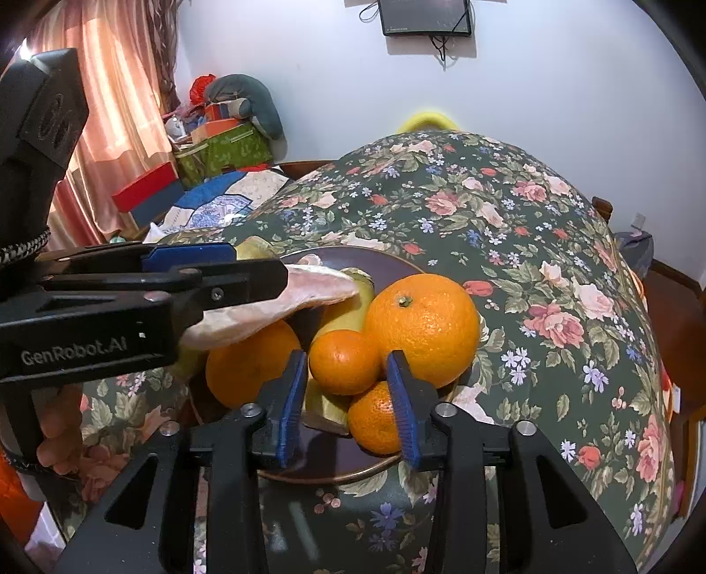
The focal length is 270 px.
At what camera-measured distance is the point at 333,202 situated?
1.315 feet

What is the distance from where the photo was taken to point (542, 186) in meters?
0.34

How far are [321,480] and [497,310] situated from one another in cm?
17.4

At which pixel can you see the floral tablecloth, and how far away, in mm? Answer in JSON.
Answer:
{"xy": [507, 230], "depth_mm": 280}

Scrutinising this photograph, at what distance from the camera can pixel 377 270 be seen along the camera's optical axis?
222 millimetres

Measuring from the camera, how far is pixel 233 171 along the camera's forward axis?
1030 millimetres

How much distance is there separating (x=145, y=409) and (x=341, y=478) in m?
0.16

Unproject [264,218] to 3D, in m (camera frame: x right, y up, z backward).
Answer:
(-0.112, 0.103, -0.359)

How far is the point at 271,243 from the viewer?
32.8cm

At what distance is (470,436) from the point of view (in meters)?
0.06

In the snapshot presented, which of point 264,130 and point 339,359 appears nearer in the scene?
point 339,359

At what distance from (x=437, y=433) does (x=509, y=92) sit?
1358mm

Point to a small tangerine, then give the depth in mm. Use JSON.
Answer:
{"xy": [344, 361], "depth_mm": 118}

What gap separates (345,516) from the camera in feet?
0.35

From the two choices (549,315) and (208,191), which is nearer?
(549,315)

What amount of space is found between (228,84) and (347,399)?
1748mm

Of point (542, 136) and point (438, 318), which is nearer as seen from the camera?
point (438, 318)

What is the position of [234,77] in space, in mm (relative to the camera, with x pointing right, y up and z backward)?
(-643, 1244, -1118)

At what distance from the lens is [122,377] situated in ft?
0.58
